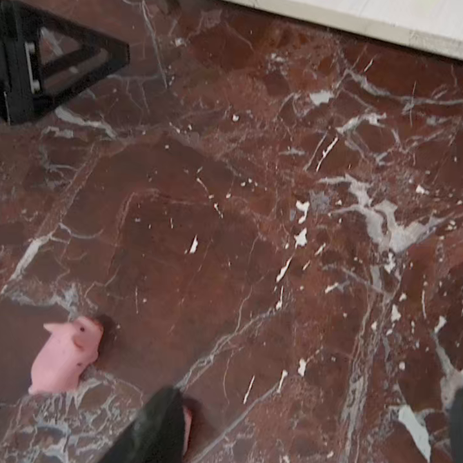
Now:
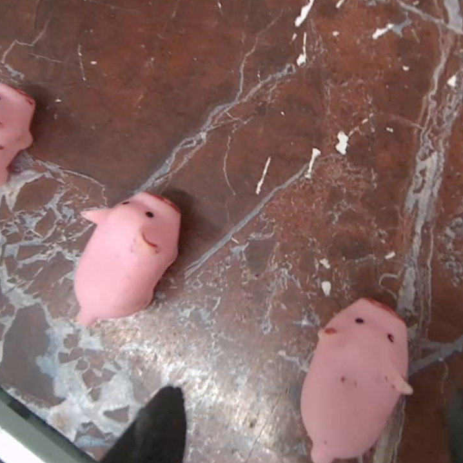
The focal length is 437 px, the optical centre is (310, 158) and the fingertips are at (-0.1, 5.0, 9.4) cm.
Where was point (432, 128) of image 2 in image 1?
[360, 359]
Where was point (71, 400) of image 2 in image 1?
out of view
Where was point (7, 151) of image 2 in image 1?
[82, 365]
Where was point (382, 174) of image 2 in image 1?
[326, 392]
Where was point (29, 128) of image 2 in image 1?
[98, 347]
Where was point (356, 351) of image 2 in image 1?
out of view
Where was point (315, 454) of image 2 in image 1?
out of view
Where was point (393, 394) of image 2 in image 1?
out of view
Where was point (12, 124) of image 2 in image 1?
[89, 347]
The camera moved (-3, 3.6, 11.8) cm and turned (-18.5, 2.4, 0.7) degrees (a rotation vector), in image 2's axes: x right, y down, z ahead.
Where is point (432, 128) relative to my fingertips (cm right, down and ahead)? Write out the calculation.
In image 1: (360, 359)
Lens distortion: small
Without the rotation = (360, 359) rotated by (18.5, -2.4, -0.7) degrees = (339, 205)
Disparity in x = 339 - 432 = -93 px
Pixels from centre = 339 - 310 = 29 px
Depth = (focal length * move right - pixels from centre * move ahead) / disparity = (437 * (-3) - 29 * 11.8) / (-93) = (-1311 - 342.2) / (-93) = -1653.2 / (-93) = 17.8 cm
Right of the camera = (x - centre x) * depth / focal length = (432 - 310) * 17.8 / 437 = 5.0 cm
Down from the camera = (y - centre y) * depth / focal length = (128 - 158) * 17.8 / 437 = -1.2 cm
Offset = (right, down, depth) - fingertips = (5.0, -1.2, 17.8) - (-0.1, 5.0, 9.4) = (5.1, -6.2, 8.4) cm
Between the fingers? no
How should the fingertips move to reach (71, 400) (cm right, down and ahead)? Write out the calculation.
In image 1: out of view, so can't triangulate
Estimated depth ~ 17.6 cm
Right of the camera ~ -9.6 cm
Down from the camera ~ 9.1 cm
Offset = (right, down, depth) - fingertips = (-9.6, 9.1, 17.6) - (-0.1, 5.0, 9.4) = (-9.5, 4.1, 8.2) cm
Between the fingers? no
